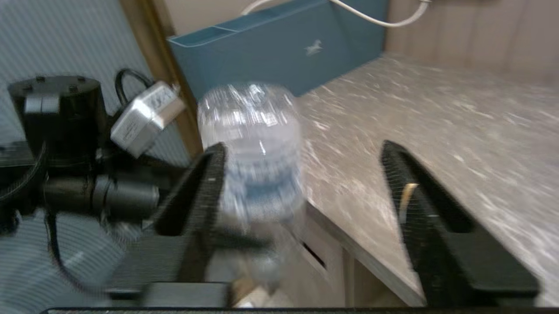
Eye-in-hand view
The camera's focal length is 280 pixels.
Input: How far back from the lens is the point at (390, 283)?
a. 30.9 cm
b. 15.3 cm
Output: a.
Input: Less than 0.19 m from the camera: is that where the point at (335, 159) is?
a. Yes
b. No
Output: b.
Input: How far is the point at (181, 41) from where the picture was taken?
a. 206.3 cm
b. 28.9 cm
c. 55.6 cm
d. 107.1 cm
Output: c.
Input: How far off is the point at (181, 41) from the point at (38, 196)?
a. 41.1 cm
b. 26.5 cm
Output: a.
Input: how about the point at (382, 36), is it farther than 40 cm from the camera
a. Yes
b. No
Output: a.
